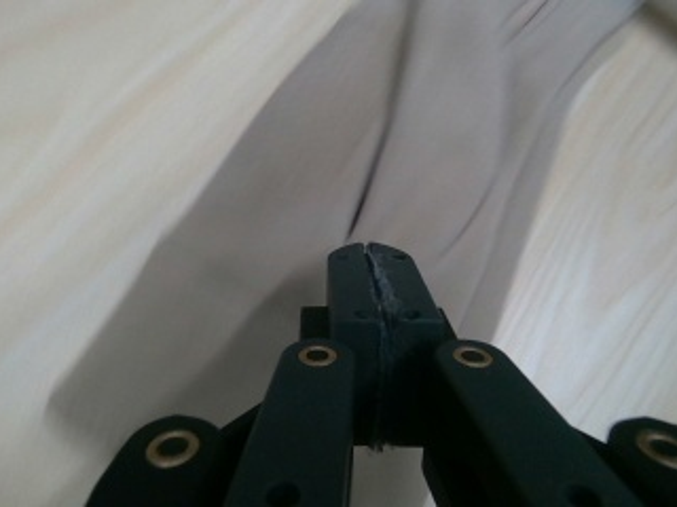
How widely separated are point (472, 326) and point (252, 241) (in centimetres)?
6.6

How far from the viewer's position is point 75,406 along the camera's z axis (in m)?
0.11

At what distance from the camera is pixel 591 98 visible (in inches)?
6.49

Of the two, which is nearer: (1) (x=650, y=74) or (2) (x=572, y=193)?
(2) (x=572, y=193)

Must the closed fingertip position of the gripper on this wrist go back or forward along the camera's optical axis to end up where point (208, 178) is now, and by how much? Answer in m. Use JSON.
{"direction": "forward", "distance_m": 0.022}

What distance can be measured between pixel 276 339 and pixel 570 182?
0.362 feet

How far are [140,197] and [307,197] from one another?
0.05 m

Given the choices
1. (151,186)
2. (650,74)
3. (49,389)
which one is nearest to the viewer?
(49,389)

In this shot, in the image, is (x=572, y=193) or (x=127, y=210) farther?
(x=572, y=193)

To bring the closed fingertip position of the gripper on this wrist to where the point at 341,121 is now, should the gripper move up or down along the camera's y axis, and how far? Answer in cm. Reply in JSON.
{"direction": "up", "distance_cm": 5.0}

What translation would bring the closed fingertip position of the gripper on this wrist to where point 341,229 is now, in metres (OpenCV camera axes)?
(-0.006, -0.014, 0.007)

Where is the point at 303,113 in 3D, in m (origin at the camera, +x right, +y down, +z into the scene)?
(-0.011, -0.045, 0.148)

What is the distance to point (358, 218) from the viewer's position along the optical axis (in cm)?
12.3

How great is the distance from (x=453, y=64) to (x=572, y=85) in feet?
0.14

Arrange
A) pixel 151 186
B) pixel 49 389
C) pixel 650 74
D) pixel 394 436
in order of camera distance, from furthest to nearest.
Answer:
pixel 650 74
pixel 151 186
pixel 49 389
pixel 394 436

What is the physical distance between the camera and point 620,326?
0.444 feet

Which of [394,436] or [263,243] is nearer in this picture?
[394,436]

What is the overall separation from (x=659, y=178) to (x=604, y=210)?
0.03 metres

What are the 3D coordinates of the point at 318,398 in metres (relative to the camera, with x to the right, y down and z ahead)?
(-0.003, 0.020, 0.062)

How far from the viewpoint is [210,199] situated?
0.13 m

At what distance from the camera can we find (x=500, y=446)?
2.12 inches

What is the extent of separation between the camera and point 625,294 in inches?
5.48

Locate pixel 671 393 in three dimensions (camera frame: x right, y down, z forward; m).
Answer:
(0.093, 0.039, 0.130)

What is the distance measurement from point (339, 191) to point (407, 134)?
39 millimetres

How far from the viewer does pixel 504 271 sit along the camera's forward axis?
0.450 feet

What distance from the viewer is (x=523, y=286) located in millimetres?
136

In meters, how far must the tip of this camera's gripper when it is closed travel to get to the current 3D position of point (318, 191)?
0.03
